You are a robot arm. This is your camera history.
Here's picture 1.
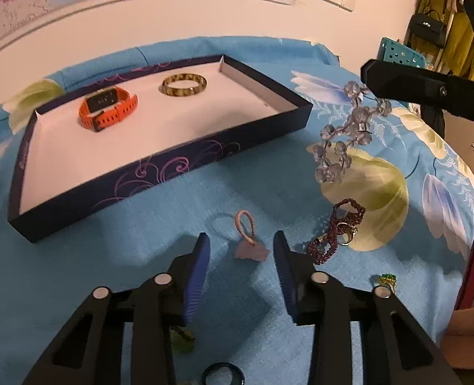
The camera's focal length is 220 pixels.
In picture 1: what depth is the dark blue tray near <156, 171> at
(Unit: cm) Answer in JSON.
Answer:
{"result_cm": 14.6}
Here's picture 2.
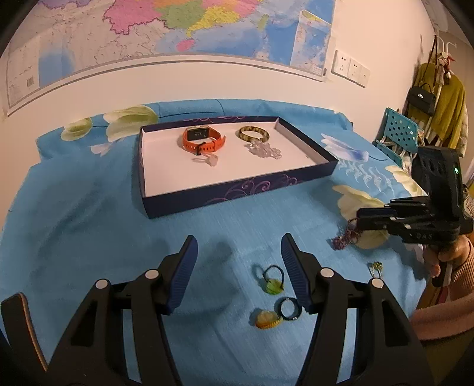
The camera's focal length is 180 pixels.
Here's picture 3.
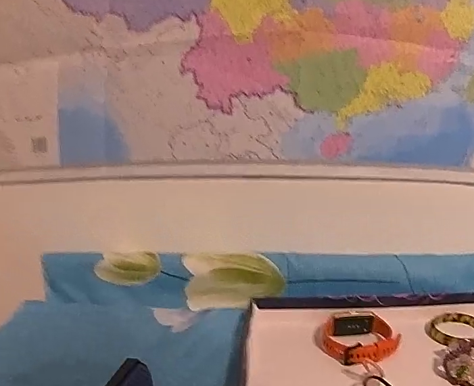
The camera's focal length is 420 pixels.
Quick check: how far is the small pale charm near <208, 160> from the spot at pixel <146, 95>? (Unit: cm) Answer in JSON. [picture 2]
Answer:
{"result_cm": 23.1}
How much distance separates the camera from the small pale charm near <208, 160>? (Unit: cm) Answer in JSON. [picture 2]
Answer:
{"result_cm": 26.0}
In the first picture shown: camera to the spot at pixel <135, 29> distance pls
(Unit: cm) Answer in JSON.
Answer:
{"result_cm": 24.8}
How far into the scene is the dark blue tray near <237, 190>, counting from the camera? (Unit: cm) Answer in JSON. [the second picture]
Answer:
{"result_cm": 20.9}
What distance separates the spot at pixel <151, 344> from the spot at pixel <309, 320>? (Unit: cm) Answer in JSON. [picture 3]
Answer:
{"result_cm": 16.0}
